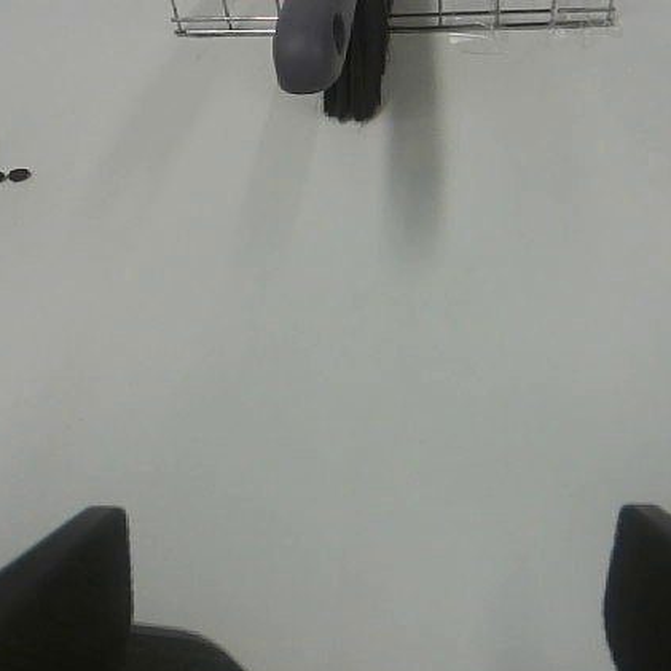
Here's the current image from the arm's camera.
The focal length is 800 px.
**How far does the camera sit from the brush handle?
(A) 110cm (B) 50cm (C) 74cm (D) 34cm**
D

**Which way and how far, horizontally and vertically, to line the fingers up with the brush handle?
(A) 2cm left and 8cm down (B) 2cm left and 8cm up**
B

